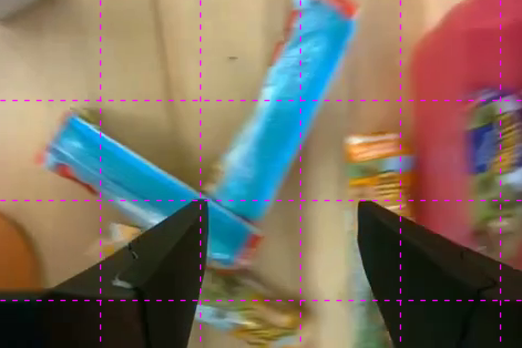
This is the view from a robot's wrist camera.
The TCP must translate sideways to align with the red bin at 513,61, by 12.8 cm to the right.
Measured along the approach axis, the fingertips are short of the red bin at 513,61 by 9.7 cm.
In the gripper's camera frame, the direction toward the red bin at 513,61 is up.
